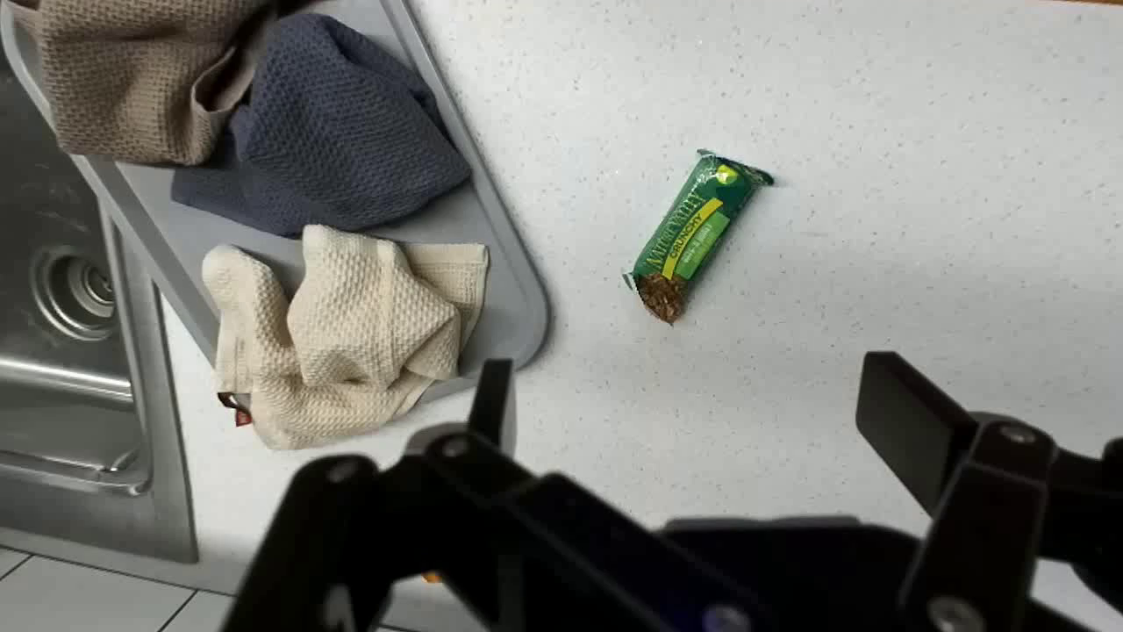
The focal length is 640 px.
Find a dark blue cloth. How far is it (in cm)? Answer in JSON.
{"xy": [337, 156], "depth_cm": 42.7}
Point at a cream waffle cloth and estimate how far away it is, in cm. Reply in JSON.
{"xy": [337, 356], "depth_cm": 46.4}
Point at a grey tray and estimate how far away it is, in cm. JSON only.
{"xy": [173, 231], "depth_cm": 53.4}
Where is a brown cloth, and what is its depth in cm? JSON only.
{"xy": [146, 67], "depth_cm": 43.8}
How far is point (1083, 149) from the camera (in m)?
0.413
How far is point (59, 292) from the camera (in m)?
0.763
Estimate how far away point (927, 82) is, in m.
0.414
